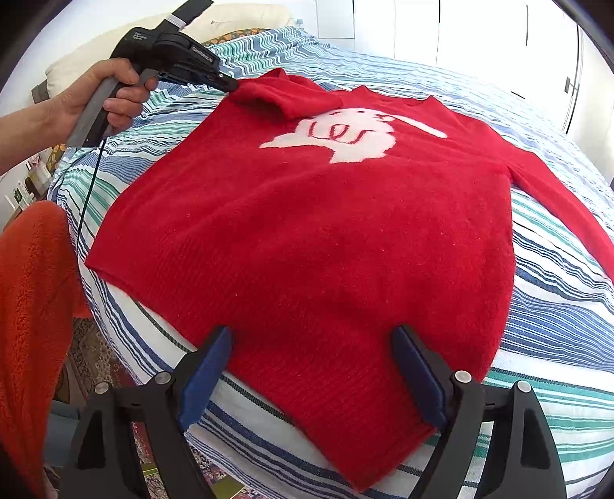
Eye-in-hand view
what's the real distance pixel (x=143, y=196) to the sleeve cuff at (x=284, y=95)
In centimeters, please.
Estimated: 20.1 centimeters.

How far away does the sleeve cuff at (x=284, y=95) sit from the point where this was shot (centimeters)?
Approximately 25.2 centimeters.

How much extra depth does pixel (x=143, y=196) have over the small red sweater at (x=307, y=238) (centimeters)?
Pixel (x=143, y=196) is 6.6 centimeters farther back.

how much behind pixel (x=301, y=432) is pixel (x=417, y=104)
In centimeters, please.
My estimate is 23.6 centimeters.

